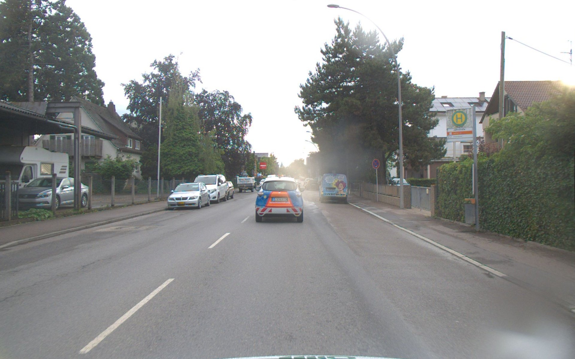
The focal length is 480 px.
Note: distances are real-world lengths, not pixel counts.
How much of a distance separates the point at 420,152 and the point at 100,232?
78.1 feet

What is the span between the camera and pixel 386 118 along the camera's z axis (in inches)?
1519

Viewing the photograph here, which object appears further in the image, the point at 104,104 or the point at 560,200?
the point at 104,104

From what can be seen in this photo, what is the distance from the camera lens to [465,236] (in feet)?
41.3

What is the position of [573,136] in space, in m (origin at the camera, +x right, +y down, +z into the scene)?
(5.64, -0.76, 9.68)

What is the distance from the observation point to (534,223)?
11051mm

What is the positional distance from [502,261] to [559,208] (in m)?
1.99

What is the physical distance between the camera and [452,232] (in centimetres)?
1355

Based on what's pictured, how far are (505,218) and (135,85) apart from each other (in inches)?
2169

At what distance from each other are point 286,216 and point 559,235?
27.9ft

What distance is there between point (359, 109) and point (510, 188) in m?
21.9

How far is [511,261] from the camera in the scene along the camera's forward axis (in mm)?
9000

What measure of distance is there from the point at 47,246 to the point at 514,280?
10.6 metres

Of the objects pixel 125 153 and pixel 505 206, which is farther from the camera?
pixel 125 153

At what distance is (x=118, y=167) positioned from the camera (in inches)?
1876

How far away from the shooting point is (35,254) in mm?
10831

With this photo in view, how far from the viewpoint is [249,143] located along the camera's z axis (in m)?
68.7

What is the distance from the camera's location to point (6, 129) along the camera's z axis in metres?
26.5

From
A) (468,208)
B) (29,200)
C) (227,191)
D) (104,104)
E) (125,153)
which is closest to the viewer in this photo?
(468,208)

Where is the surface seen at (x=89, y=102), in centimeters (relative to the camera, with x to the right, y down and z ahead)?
(-2564, -902, 6133)

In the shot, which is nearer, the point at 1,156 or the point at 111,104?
the point at 1,156

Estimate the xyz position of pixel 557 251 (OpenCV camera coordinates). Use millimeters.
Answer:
(5320, 1424, 9685)

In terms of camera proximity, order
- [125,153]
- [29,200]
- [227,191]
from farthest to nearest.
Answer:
1. [125,153]
2. [227,191]
3. [29,200]
